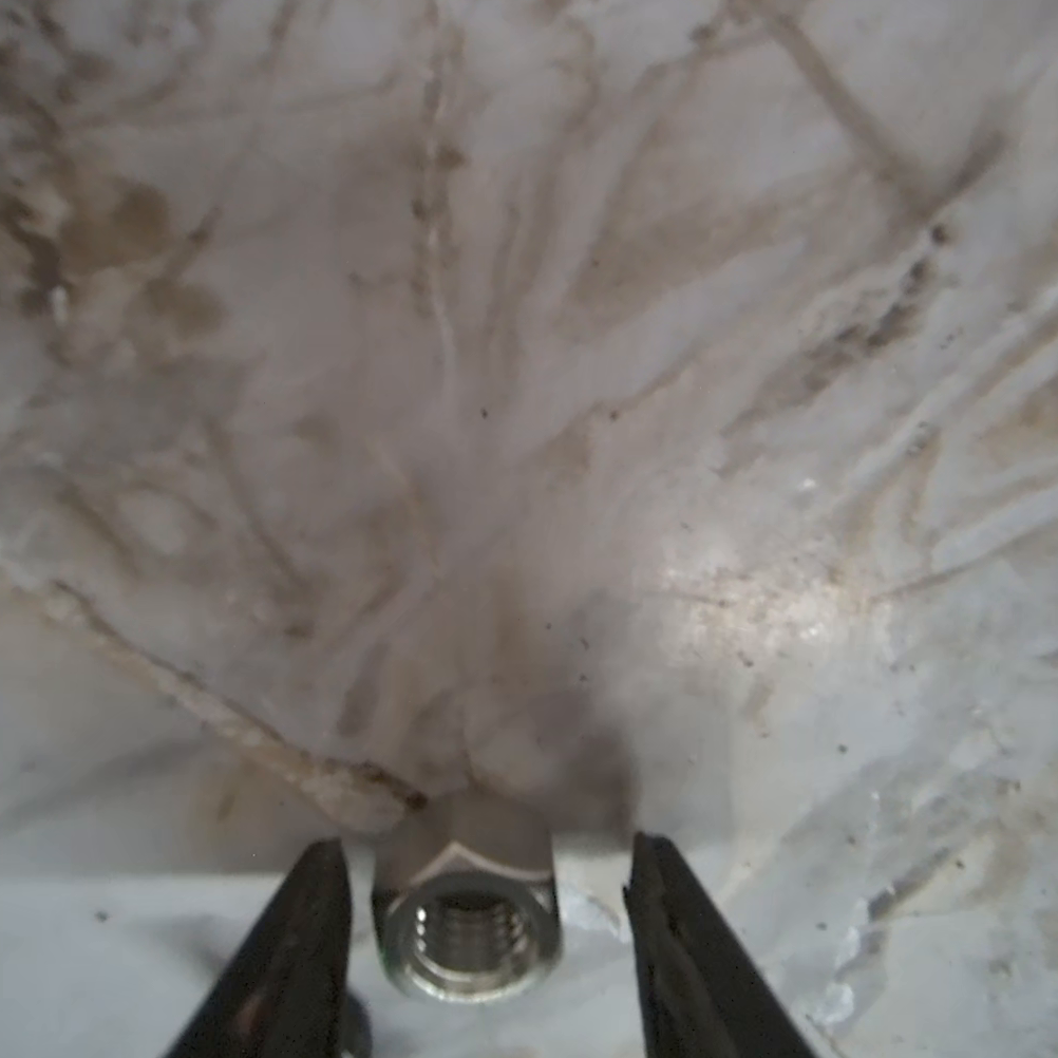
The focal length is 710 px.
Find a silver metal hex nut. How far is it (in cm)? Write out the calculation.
Location: (464, 900)
Opposite edges: (371, 906), (555, 887)
Apparent size = sqrt((555 - 371)^2 + (906 - 887)^2) = 185 px
Physical size ≈ 2.4 cm
Depth = focal length * physical size / apparent size = 710 * 2.4 / 185 = 9.2 cm
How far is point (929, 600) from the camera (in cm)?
9.1
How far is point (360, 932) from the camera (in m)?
0.106
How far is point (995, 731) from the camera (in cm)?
9.8
